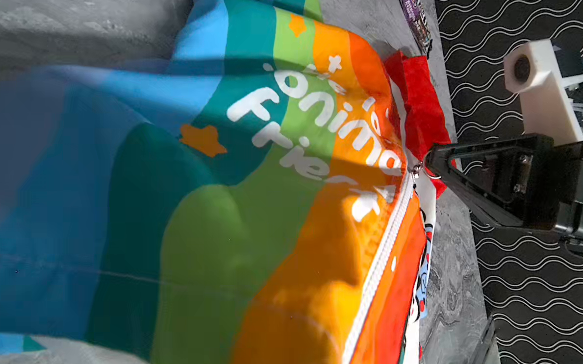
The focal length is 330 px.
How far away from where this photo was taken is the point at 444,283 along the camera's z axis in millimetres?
496

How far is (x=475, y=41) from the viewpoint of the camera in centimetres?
67.5

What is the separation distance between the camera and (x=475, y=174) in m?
0.25

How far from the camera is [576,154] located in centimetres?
20.3

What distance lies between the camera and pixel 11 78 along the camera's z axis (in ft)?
0.55

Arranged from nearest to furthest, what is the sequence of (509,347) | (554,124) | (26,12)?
1. (26,12)
2. (554,124)
3. (509,347)

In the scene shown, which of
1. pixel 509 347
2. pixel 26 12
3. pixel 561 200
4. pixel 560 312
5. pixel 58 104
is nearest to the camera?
pixel 58 104

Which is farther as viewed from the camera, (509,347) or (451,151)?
(509,347)

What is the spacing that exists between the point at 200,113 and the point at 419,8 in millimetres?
504

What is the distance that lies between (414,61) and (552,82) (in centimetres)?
23.1

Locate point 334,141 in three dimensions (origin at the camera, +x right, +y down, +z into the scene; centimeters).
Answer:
(2.8, -2.4, 20.9)

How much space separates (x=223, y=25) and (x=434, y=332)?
449mm

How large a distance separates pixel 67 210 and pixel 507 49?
0.78 m

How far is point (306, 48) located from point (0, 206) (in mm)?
193

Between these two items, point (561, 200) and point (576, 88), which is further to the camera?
point (576, 88)

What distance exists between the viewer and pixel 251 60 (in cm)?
21.9

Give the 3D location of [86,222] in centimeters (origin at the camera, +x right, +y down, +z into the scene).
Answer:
(-6.6, 1.3, 11.9)

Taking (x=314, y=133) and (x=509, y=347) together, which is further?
(x=509, y=347)

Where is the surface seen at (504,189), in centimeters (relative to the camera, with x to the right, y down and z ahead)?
(16.3, 0.5, 22.9)

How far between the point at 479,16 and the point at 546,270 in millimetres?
518

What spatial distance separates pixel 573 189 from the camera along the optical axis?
0.19m

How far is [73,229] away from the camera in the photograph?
11.7 cm

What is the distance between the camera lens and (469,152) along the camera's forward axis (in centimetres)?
23.4
